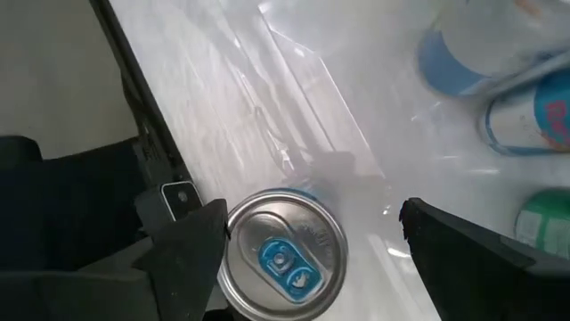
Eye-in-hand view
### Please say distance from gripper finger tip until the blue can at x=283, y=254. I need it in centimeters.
3.7

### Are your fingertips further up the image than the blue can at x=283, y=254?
yes

